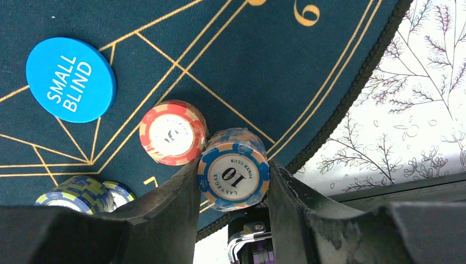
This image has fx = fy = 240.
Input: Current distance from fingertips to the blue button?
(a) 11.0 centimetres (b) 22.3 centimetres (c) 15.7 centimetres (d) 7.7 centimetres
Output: a
